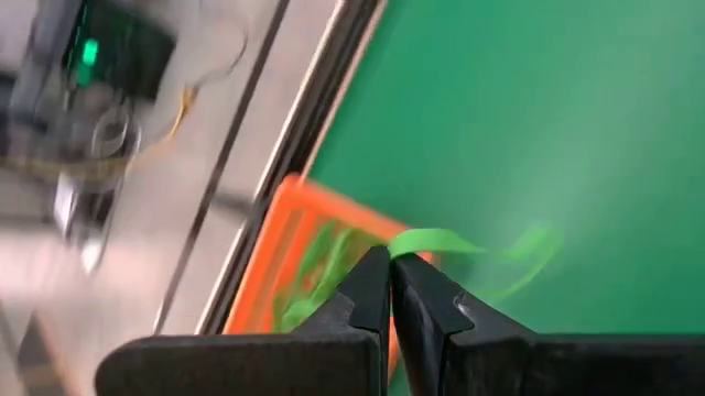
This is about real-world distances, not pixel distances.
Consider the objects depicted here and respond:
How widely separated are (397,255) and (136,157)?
2.671 metres

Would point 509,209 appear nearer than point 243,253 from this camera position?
Yes

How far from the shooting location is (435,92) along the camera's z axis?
0.254m

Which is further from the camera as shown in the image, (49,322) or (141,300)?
(49,322)

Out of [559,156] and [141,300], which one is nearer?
[559,156]

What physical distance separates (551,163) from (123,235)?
260.5 cm

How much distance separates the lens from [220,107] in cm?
186.3

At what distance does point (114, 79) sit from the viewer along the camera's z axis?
2154 millimetres

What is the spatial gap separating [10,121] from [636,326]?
3067 millimetres

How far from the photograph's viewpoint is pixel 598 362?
0.035m

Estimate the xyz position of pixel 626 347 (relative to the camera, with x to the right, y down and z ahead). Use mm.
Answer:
(27, 14, 35)

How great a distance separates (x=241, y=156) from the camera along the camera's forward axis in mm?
1710

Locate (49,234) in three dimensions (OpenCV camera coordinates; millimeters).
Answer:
(-2561, 278, 2945)

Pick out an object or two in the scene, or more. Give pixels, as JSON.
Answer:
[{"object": "green rubber band", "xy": [463, 244]}]

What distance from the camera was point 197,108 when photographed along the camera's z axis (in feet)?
6.532

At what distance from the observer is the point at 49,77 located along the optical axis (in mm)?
1996

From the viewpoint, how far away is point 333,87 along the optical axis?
0.303m

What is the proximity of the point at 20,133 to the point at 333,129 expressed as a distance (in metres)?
2.909
